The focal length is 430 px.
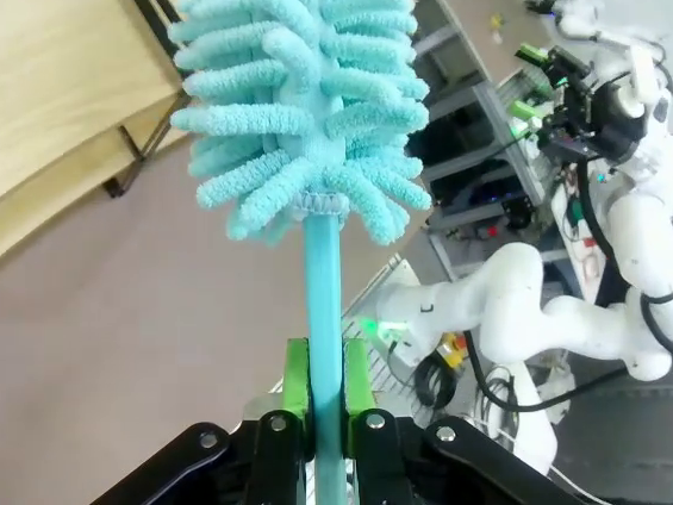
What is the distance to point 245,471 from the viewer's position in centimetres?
10.0

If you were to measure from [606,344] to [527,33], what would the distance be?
1.90m

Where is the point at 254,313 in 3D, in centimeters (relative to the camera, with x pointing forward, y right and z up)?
(70.7, -13.7, -10.2)

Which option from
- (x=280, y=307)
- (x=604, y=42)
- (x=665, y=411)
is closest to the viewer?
(x=280, y=307)

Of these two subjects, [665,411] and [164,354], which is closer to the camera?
[164,354]

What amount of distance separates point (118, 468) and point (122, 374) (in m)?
0.14

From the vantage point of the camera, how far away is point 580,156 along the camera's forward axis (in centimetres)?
43.3

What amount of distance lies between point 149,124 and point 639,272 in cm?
65.2

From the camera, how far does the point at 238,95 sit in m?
0.11

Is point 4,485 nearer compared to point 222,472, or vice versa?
point 222,472

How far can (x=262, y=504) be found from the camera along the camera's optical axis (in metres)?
0.08

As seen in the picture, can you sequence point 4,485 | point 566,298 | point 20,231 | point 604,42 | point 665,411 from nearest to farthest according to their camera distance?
point 20,231 → point 4,485 → point 566,298 → point 604,42 → point 665,411

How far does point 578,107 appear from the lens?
43.7 centimetres

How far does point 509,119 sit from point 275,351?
1508mm

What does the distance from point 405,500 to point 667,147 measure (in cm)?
57.2

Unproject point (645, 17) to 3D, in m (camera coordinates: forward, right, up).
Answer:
(2.108, 2.129, 1.622)

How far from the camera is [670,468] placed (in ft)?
6.17

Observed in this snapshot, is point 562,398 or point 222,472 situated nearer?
point 222,472

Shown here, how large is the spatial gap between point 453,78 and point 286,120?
3.13m

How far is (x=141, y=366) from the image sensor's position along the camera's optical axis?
0.58 metres

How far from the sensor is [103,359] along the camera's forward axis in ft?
1.78

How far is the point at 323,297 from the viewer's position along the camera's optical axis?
0.12 metres

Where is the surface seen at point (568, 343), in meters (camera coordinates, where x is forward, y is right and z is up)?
(0.794, 0.481, -0.187)
